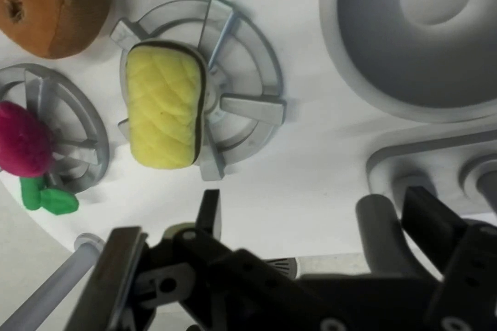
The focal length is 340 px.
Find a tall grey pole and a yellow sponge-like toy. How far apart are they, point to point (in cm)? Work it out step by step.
Tall grey pole: pixel (80, 263), depth ≈ 38.6 cm
Yellow sponge-like toy: pixel (166, 71), depth ≈ 22.8 cm
Difference across the image ≈ 22.4 cm
Depth difference = 38.6 - 22.8 = 15.8 cm
Straight-line distance = √(difference across the image² + depth difference²) = √(22.4² + 15.8²) = 27.4 cm
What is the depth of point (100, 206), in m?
0.38
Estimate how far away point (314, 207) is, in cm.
32.2
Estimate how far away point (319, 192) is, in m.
0.31
